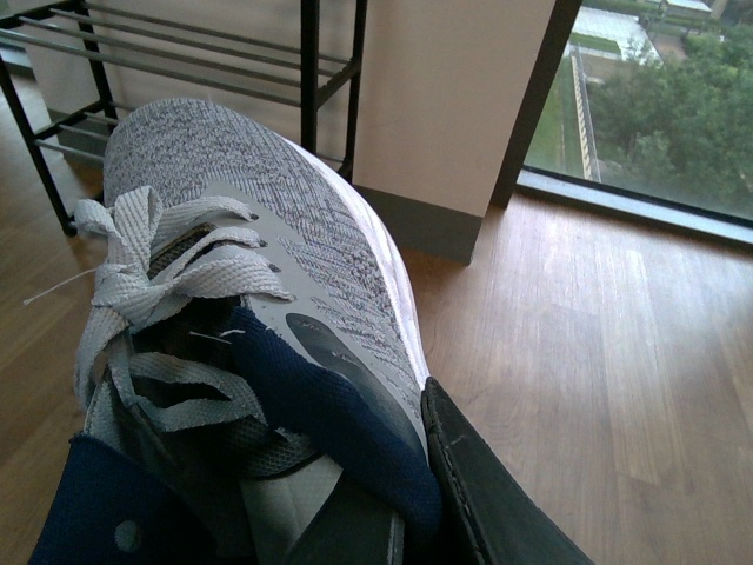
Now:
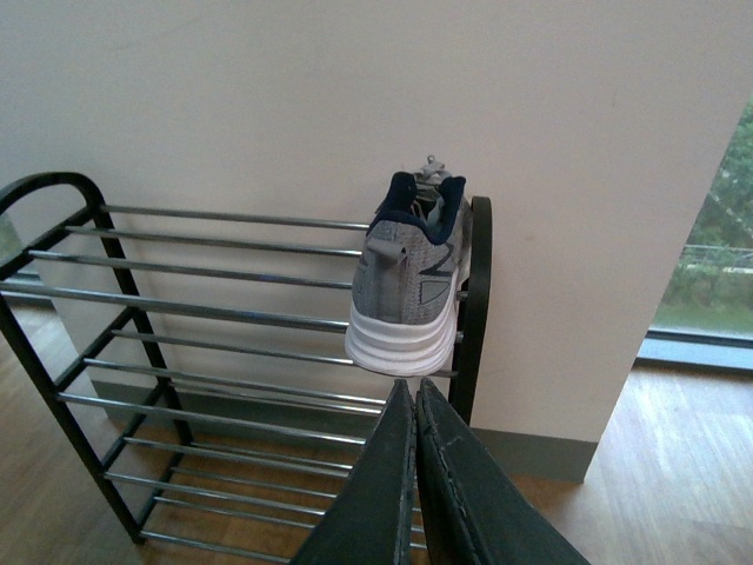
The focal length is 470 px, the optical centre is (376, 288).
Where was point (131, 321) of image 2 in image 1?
hidden
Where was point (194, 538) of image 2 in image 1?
hidden
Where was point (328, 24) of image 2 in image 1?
out of view
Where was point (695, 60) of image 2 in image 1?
out of view
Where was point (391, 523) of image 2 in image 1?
on the gripper
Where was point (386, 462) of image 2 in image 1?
on the gripper
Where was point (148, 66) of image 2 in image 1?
out of view
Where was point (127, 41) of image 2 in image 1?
out of view
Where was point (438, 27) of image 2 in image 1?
out of view
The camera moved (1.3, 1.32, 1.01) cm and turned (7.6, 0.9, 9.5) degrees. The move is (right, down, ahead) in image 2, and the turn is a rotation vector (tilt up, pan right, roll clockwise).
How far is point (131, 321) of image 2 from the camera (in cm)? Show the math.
Same point in image 1: hidden, so can't triangulate
Estimated depth ~ 70.0 cm
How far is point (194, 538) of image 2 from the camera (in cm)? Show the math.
Same point in image 1: hidden, so can't triangulate
Estimated depth ~ 77.3 cm
